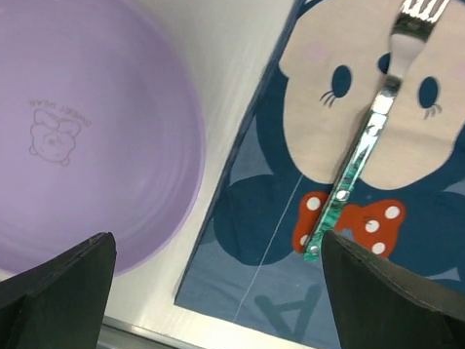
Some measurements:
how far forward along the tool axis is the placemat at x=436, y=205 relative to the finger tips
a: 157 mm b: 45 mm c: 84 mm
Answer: c
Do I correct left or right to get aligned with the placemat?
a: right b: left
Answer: a
